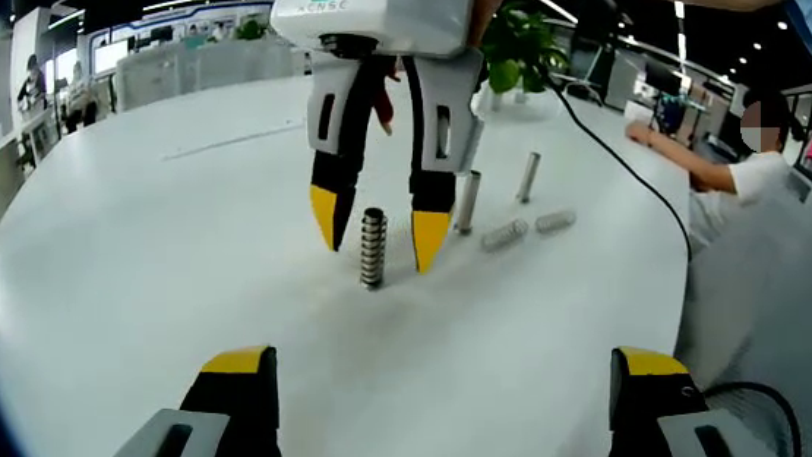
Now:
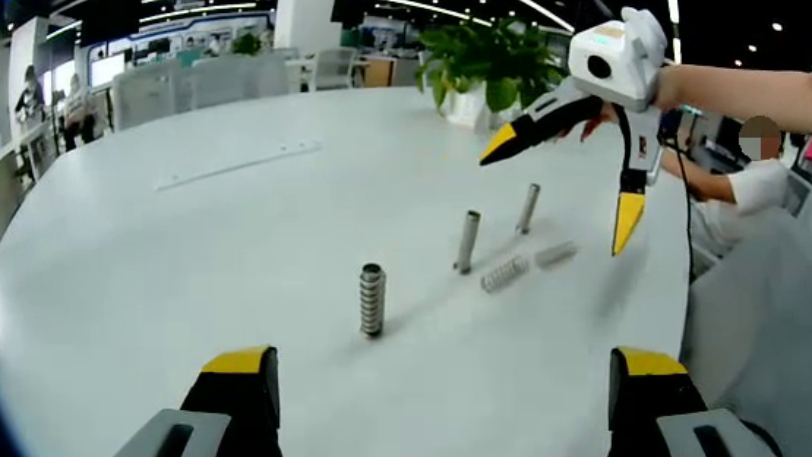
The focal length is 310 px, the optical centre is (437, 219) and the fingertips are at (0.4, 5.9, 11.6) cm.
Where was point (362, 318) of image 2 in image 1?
[362, 267]
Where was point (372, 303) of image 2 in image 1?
[373, 249]
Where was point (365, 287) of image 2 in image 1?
[366, 231]
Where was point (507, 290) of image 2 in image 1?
[507, 253]
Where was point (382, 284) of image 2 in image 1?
[384, 230]
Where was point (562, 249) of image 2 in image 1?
[562, 216]
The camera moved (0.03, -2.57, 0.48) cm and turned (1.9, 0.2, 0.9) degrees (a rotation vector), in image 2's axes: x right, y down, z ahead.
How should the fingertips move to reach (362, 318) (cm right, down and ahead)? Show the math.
In image 1: (362, 267)
Lens distortion: too large to triangulate
Depth by eye ≈ 19.3 cm
Right of the camera ≈ -5.0 cm
Down from the camera ≈ 6.5 cm
From the fingertips = (right, down, depth) − fingertips = (-5.0, 6.5, 19.3) − (0.4, 5.9, 11.6) = (-5.4, 0.6, 7.7) cm
Between the fingers? no
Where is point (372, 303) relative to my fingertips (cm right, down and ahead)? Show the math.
In image 1: (373, 249)
Lens distortion: small
Corrected for the turn = (373, 249) rotated by (-1.9, -0.2, -0.9) degrees = (372, 260)
Shift in y = 260 − 303 = -43 px
Pixels from centre = 260 − 219 = 41 px
Depth = (focal length × move down − pixels from centre × move ahead) / shift = (310 × (-2.57) − 41 × 0.48) / (-43) = (-796.7 − 19.68) / (-43) = -816.38 / (-43) = 19.0 cm
Right of the camera ≈ -4.2 cm
Down from the camera ≈ 5.4 cm
From the fingertips = (right, down, depth) − fingertips = (-4.2, 5.4, 19.0) − (0.4, 5.9, 11.6) = (-4.6, -0.5, 7.4) cm
Between the fingers? no
